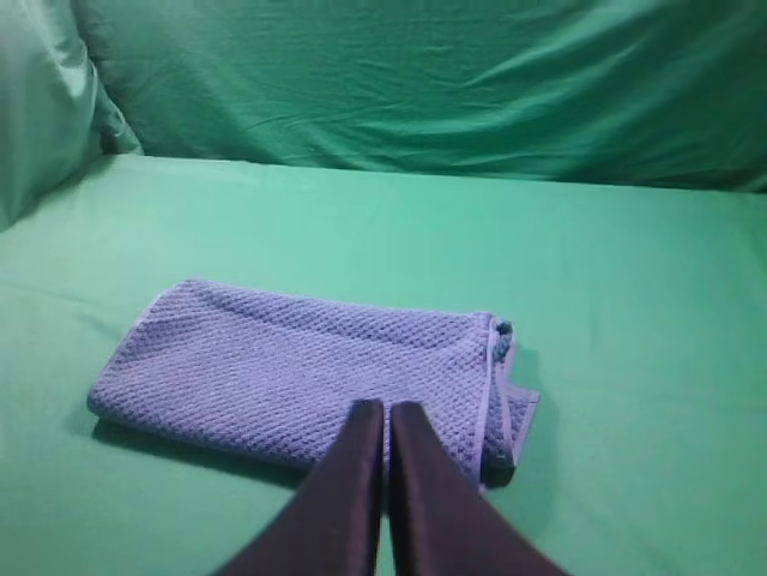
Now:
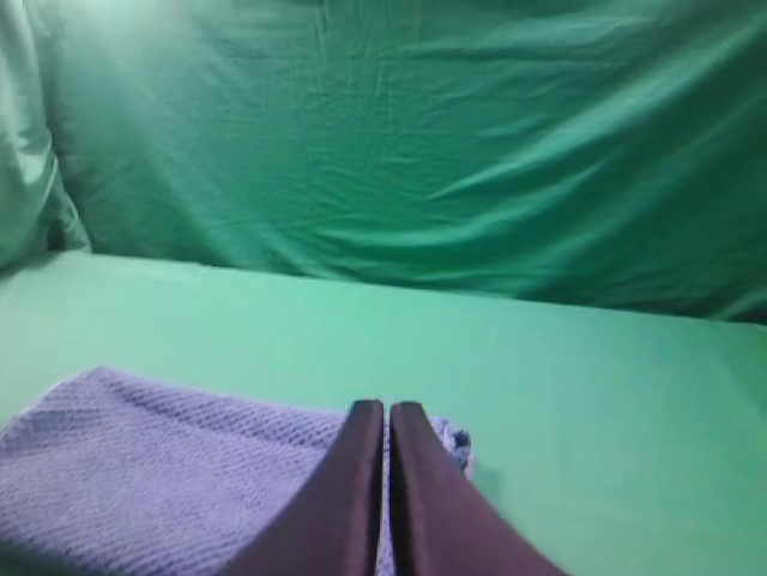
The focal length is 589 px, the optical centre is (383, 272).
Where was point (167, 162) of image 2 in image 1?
[202, 63]
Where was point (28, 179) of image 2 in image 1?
[74, 92]
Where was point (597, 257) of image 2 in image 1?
[631, 135]
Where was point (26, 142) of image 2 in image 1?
[65, 55]
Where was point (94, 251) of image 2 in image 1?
[145, 152]
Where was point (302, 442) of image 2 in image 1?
[369, 336]
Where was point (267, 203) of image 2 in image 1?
[305, 98]
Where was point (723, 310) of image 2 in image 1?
[750, 182]
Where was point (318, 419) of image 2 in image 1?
[380, 316]
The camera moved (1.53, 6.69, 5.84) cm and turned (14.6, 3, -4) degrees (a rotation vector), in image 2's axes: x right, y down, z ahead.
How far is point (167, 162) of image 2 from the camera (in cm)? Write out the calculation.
Match in image 1: (202, 63)
Lens distortion: small
With the camera's turn undone = (202, 63) rotated by (-14.6, -3, 4) degrees = (188, 207)
Shift in y = 207 − 162 = 45 px
Pixels from centre = 207 − 272 = -65 px
Depth = (focal length × move down − pixels from centre × move ahead) ÷ shift = (589 × 6.69 − (-65) × 5.84) ÷ 45 = (3940.41 − (-379.6)) ÷ 45 = 4320.01 ÷ 45 = 96.0 cm
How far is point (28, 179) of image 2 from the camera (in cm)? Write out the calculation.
Match in image 1: (74, 92)
Lens distortion: small
With the camera's turn undone = (74, 92) rotated by (-14.6, -3, 4) degrees = (58, 223)
Shift in y = 223 − 179 = 44 px
Pixels from centre = 223 − 272 = -49 px
Depth = (focal length × move down − pixels from centre × move ahead) ÷ shift = (589 × 6.69 − (-49) × 5.84) ÷ 44 = (3940.41 − (-286.16)) ÷ 44 = 4226.57 ÷ 44 = 96.1 cm
